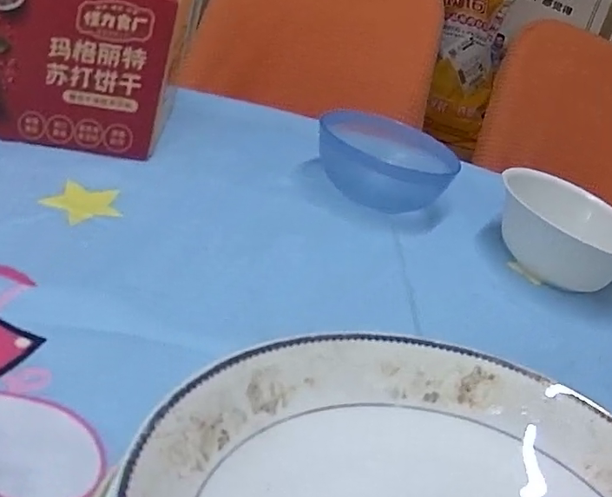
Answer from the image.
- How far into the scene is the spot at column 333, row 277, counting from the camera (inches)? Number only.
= 13.1
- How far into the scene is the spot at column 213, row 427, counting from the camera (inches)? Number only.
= 6.3
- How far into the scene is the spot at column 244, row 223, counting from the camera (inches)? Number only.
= 14.1
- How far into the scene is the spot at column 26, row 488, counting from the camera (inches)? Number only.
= 6.9
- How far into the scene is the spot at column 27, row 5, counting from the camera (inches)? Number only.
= 13.3
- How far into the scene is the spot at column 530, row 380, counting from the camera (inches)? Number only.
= 7.8
